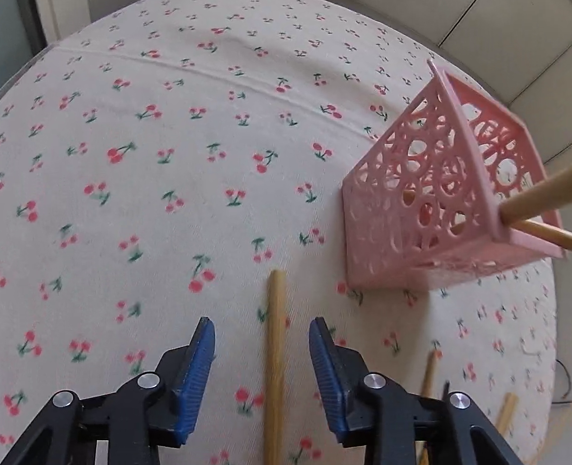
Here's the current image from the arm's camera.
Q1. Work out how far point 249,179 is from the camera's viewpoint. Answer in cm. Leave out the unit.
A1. 16.6

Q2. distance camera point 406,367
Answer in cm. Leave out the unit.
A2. 15.1

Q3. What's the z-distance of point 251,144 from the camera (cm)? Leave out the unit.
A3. 17.6

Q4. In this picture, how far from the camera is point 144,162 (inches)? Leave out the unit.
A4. 6.0

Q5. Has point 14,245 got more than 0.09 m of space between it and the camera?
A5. yes

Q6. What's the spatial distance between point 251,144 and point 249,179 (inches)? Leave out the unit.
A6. 1.0

